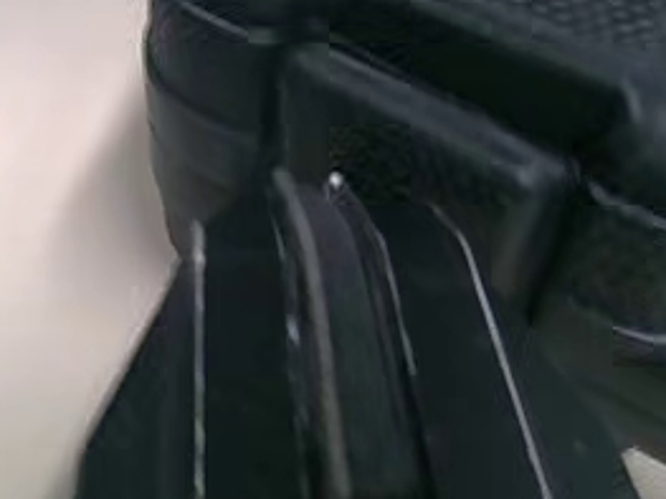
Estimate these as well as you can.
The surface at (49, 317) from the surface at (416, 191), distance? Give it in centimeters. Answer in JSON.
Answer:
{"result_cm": 7.7}
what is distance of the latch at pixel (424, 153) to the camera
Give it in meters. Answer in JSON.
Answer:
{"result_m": 0.093}
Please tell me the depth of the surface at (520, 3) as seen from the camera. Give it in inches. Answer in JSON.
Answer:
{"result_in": 3.5}
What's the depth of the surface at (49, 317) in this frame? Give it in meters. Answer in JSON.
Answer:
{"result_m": 0.151}
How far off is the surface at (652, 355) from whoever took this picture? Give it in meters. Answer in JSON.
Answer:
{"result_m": 0.098}
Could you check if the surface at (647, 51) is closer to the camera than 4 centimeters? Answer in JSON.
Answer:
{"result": false}
